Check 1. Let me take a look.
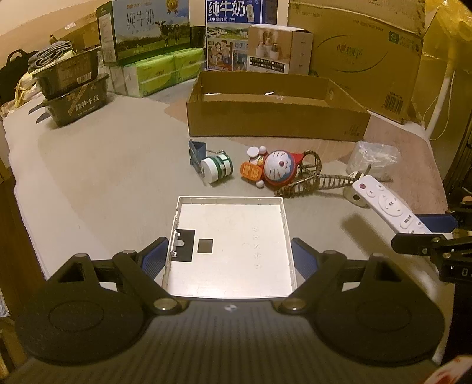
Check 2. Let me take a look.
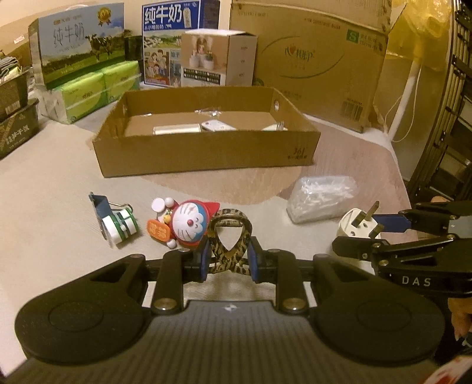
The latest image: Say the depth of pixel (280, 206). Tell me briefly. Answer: I'd estimate 11 inches.
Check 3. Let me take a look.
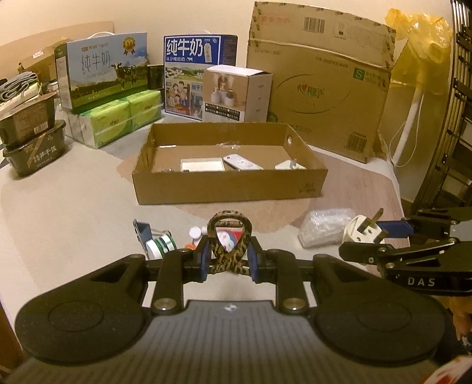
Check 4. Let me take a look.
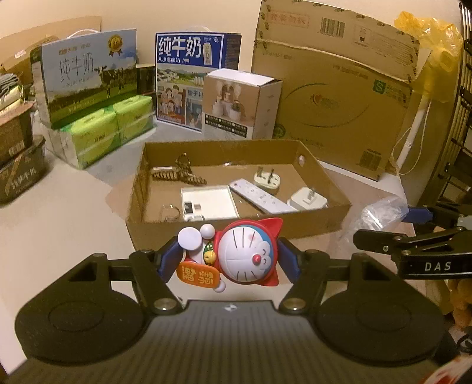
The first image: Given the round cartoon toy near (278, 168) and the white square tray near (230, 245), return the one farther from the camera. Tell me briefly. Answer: My answer is the round cartoon toy.
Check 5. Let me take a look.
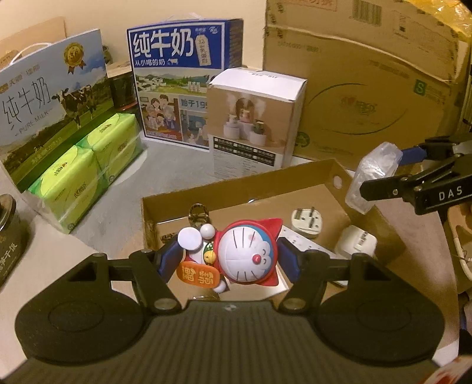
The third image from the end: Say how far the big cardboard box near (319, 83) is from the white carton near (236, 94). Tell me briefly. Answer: approx 9 inches
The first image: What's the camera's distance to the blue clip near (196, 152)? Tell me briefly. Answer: 11 inches.
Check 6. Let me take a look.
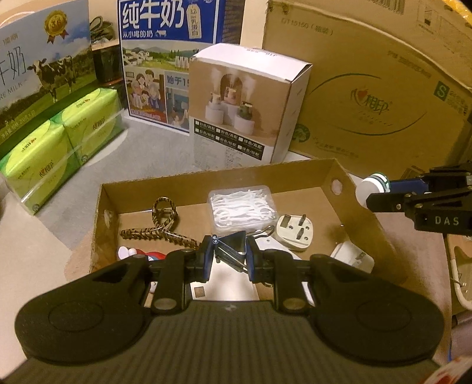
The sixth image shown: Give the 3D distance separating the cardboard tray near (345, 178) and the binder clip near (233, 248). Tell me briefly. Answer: It comes to 9 inches.
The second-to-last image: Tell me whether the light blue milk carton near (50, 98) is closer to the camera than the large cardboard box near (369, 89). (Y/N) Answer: Y.
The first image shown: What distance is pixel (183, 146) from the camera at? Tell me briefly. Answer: Depth: 14 inches.
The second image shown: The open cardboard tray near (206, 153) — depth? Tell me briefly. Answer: Estimated at 12 inches.
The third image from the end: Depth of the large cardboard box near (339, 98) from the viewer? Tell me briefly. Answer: It's 17 inches away.
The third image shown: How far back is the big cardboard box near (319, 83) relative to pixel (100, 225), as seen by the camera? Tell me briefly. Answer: It's 7 inches farther away.
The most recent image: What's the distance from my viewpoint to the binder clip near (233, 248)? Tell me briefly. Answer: The camera is 6 inches from the binder clip near (233, 248).
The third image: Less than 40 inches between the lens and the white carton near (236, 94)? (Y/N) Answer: Y.
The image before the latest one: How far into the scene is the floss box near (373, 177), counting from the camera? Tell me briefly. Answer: About 7 inches from the camera.
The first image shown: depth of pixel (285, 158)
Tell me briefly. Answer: The depth is 10 inches.
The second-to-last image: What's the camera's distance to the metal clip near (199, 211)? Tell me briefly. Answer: It's about 13 inches away.
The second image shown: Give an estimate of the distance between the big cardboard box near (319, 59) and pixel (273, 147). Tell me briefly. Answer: Around 12 inches.
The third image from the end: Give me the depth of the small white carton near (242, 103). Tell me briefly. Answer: Maybe 16 inches.
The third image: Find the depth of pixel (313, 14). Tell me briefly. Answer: Roughly 16 inches from the viewpoint.
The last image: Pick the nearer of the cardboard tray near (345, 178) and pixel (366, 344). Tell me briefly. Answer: Pixel (366, 344) sits closer.
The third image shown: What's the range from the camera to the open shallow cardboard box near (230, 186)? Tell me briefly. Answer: It's about 14 inches away.
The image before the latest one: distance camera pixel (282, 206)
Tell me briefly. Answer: Looks like 15 inches.
